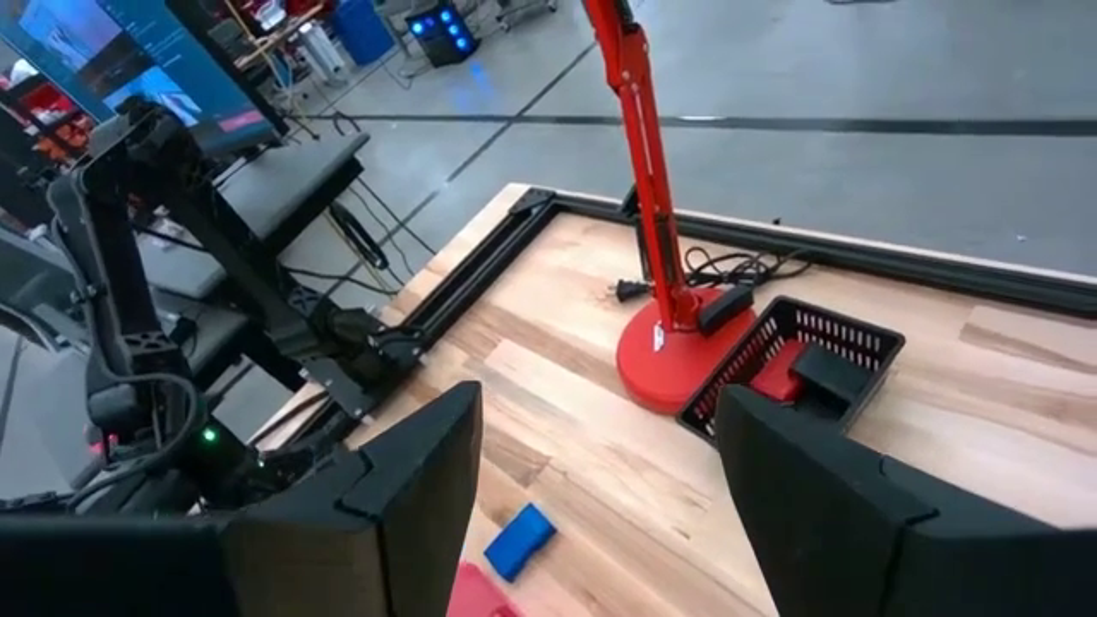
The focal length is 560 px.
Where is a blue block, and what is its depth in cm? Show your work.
Location: (527, 532)
Endpoints: (496, 569), (542, 516)
Size in pixels = sqrt((542 - 496)^2 + (569 - 516)^2) = 70 px
True size ≈ 6.1 cm
Depth = focal length * true size / size in pixels = 560 * 6.1 / 70 = 48.8 cm
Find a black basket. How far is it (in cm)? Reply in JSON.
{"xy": [794, 319], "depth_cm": 50.5}
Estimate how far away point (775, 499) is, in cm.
8.3
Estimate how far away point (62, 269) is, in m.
2.518
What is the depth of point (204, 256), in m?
1.070
